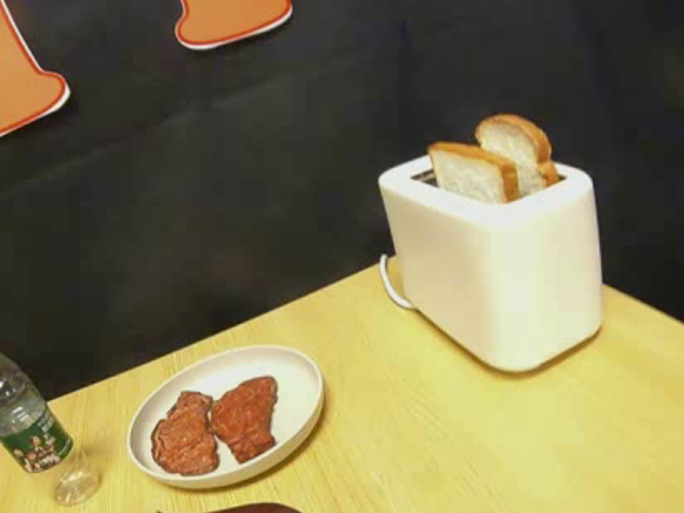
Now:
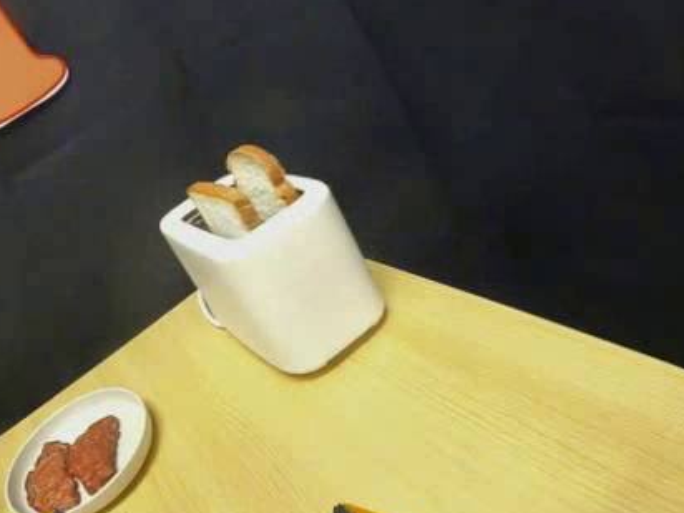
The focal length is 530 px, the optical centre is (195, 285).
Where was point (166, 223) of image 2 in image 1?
[389, 179]
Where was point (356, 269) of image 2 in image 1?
[592, 273]
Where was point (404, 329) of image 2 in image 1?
[617, 348]
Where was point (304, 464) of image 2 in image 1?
[503, 468]
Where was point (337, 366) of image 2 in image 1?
[546, 371]
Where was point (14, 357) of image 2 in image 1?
[159, 295]
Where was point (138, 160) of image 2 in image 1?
[344, 116]
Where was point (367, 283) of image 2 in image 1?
[597, 290]
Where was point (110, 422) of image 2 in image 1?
[267, 383]
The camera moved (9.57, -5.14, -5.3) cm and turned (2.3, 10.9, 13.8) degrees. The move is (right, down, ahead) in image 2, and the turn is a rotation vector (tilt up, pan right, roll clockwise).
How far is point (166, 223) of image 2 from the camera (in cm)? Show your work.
Same point in image 1: (389, 179)
Lens distortion: too large to triangulate
Estimated depth ≈ 54.2 cm
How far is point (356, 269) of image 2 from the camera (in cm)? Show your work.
Same point in image 1: (592, 273)
Lens distortion: too large to triangulate
Estimated depth ≈ 43.2 cm
